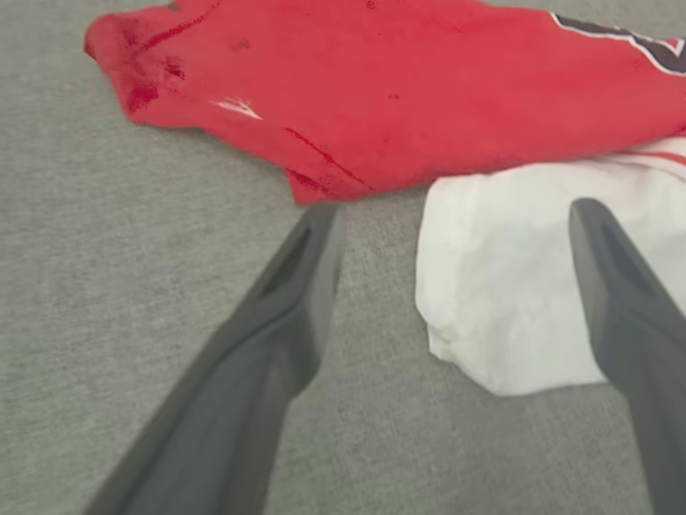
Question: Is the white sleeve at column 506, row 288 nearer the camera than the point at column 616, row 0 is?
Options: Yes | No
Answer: Yes

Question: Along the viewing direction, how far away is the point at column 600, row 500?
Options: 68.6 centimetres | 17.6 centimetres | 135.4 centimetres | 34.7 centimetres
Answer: 17.6 centimetres

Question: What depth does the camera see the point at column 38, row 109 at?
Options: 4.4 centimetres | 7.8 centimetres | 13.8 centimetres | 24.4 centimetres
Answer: 24.4 centimetres

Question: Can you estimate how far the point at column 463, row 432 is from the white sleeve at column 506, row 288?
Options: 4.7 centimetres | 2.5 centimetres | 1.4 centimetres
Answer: 4.7 centimetres

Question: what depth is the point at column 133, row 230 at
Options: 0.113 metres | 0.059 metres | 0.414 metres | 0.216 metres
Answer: 0.216 metres

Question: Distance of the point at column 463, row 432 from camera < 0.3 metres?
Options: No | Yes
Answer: Yes

